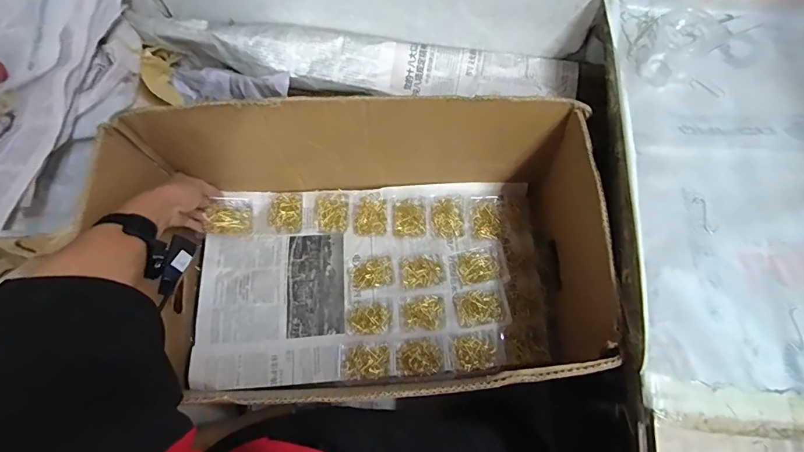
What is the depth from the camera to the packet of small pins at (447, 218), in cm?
68.0
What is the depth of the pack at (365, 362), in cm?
60.9
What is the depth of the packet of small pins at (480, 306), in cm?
62.8
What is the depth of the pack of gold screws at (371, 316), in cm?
62.6
